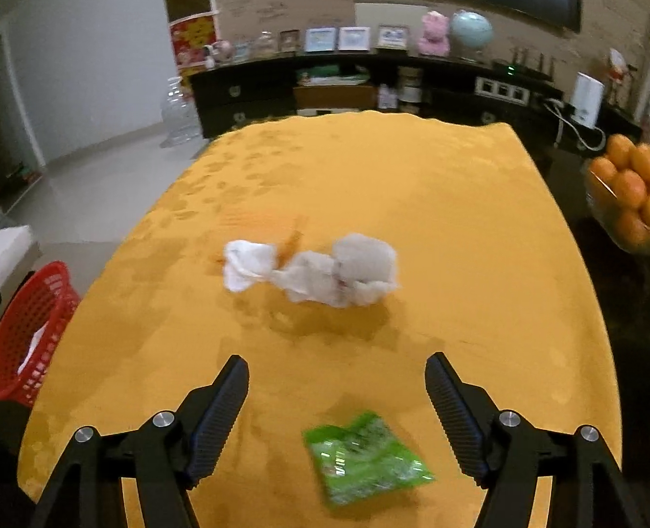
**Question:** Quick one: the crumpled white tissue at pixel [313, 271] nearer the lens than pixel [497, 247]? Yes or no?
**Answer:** Yes

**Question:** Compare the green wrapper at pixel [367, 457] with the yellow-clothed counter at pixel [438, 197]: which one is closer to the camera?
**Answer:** The closer one is the green wrapper.

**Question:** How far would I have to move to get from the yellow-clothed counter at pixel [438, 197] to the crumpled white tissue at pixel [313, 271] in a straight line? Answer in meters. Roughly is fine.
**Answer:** I'd say 0.19 meters.

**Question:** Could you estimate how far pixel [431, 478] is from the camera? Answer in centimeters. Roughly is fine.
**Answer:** Around 12 centimeters.

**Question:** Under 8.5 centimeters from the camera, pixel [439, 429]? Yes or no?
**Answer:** No

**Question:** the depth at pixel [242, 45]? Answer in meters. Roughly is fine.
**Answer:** The camera is 1.13 meters from pixel [242, 45].

